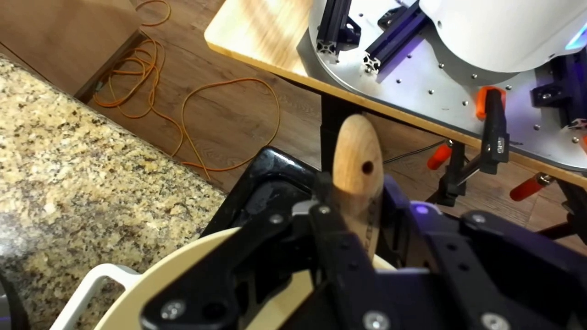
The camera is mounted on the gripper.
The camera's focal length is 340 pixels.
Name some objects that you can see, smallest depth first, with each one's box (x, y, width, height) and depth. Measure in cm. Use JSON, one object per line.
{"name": "black plastic tray", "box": [201, 147, 117, 90], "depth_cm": 36.0}
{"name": "orange clamp", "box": [476, 86, 31, 35], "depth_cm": 38.0}
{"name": "metal mounting plate", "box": [309, 0, 278, 171], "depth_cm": 40.6}
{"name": "orange clamp", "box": [510, 173, 43, 28], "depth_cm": 47.9}
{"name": "orange clamp", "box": [427, 144, 25, 26], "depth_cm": 50.8}
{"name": "orange extension cord", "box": [93, 0, 188, 181], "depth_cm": 157.1}

